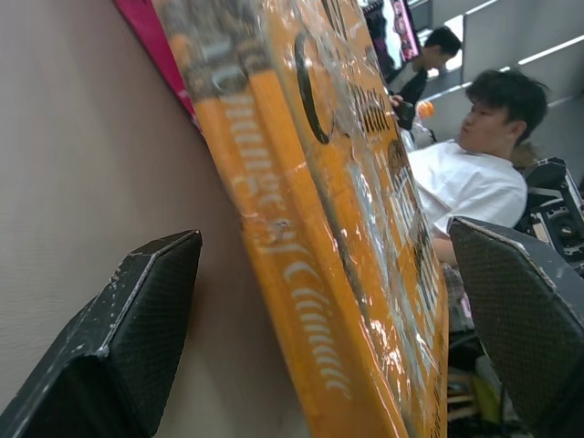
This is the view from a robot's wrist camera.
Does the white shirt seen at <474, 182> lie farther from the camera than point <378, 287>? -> yes
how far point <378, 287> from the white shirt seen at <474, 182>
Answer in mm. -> 949 millimetres
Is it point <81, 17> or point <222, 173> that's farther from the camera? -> point <81, 17>
